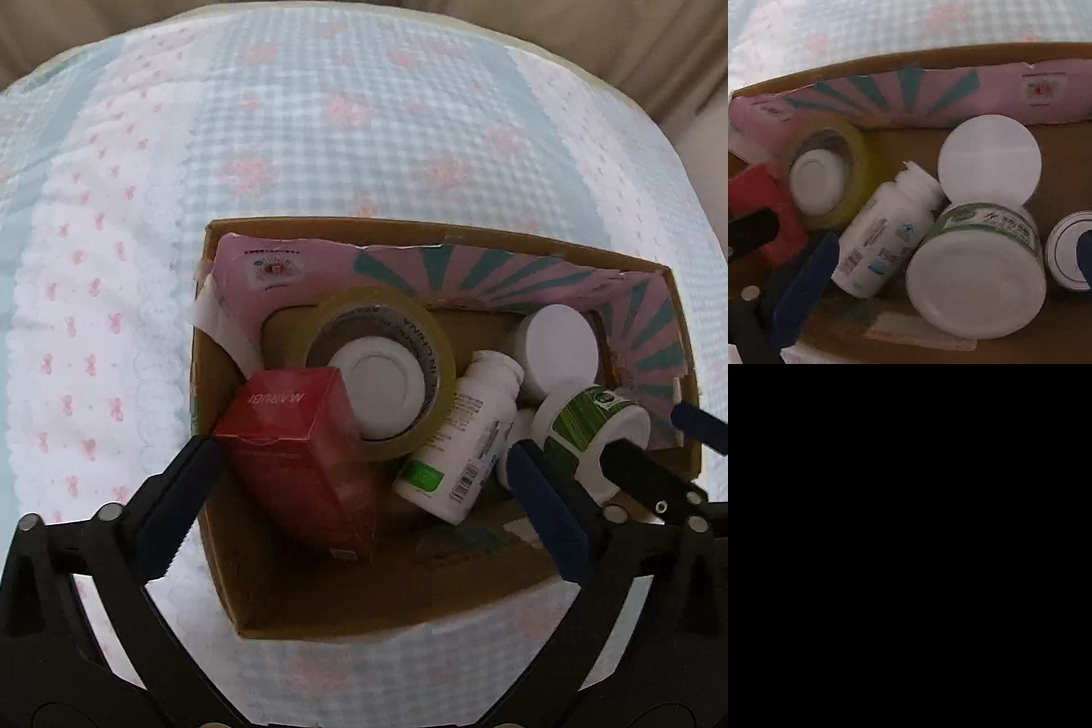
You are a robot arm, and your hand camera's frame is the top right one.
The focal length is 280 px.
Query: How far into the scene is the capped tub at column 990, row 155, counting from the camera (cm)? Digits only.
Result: 16.1
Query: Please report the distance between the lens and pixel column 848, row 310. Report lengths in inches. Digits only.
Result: 7.4
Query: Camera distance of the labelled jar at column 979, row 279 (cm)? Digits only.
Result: 11.8
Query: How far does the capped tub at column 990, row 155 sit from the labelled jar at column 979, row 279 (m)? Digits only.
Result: 0.075
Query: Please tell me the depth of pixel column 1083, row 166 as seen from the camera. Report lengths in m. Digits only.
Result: 0.180
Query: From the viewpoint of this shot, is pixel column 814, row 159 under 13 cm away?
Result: No
